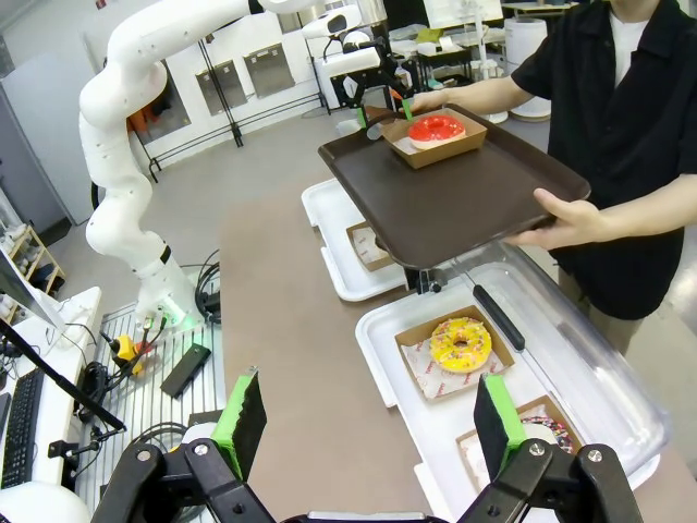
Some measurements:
estimated depth of the box seen at (395, 131) - 64.3 centimetres
the yellow donut distance from lens - 55.6 centimetres
Euclidean the box seen at (395, 131)–the yellow donut seen at (461, 359) - 38.6 centimetres
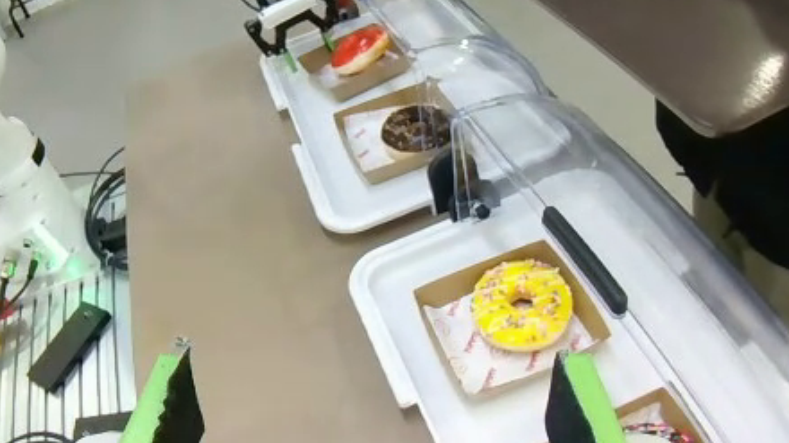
estimated depth of the box seen at (501, 368) - 55.5 centimetres
the yellow donut distance from lens - 55.5 centimetres
Euclidean the yellow donut seen at (531, 327)–the box seen at (501, 368) - 4.6 centimetres
